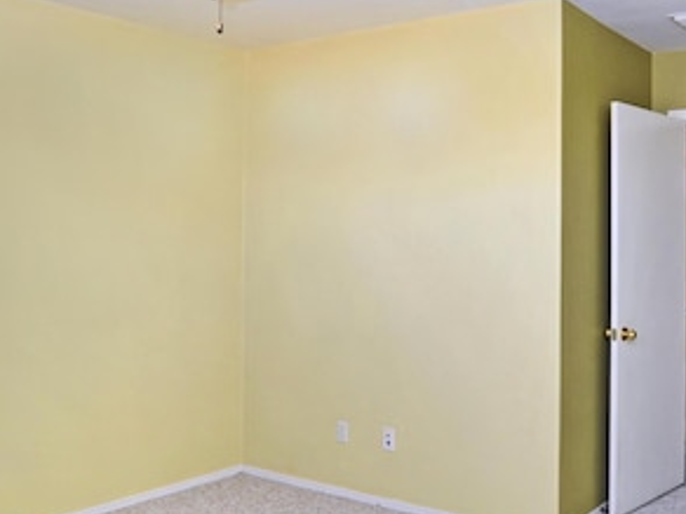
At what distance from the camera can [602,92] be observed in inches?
152

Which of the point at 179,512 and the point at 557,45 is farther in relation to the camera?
the point at 179,512

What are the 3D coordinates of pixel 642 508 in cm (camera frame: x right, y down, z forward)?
(150, 127, 386)

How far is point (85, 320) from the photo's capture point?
419 cm

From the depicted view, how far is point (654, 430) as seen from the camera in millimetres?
3942

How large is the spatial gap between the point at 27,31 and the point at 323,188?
59.7 inches

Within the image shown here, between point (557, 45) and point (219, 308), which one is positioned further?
point (219, 308)

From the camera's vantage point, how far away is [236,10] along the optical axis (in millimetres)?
3982

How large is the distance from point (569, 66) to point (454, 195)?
2.65 ft

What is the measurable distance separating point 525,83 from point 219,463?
273 centimetres

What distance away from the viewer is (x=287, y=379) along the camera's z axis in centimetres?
465

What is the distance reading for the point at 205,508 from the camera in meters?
4.24

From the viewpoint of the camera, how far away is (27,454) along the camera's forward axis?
3955 millimetres

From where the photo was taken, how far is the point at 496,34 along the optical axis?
147 inches

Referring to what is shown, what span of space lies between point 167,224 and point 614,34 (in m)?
2.52

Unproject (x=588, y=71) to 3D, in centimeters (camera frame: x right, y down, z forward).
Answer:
(115, -88, 373)

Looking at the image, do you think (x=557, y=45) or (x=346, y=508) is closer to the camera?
(x=557, y=45)

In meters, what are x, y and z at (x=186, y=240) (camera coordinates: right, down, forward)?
(-0.82, -0.08, 4.62)

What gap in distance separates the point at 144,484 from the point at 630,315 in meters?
2.64

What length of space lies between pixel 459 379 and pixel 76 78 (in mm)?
2299

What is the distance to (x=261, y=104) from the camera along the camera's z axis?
480 cm
